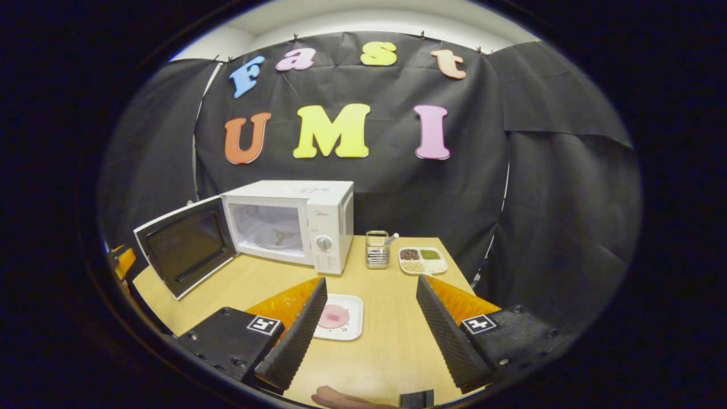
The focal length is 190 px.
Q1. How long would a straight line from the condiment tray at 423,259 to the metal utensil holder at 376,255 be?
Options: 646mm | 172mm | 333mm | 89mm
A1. 172mm

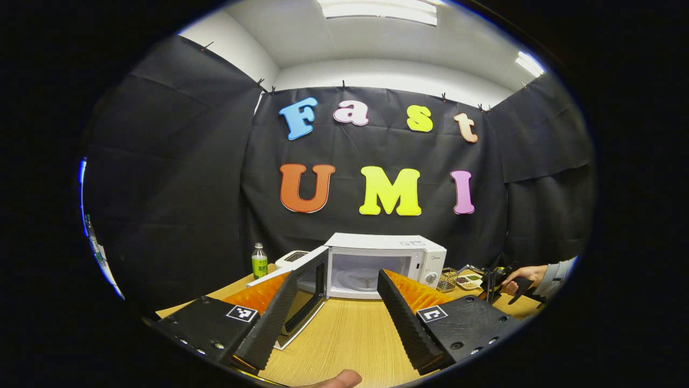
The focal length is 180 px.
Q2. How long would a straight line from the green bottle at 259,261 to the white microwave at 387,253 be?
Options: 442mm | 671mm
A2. 442mm

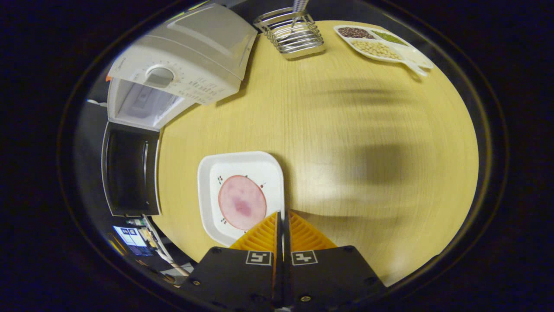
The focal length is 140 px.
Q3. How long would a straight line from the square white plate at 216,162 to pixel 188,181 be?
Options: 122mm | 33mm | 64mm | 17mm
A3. 122mm

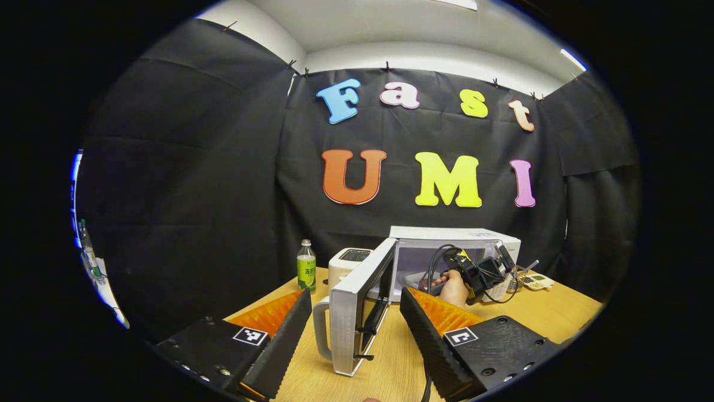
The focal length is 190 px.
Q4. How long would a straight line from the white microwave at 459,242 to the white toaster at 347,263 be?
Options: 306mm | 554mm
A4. 306mm

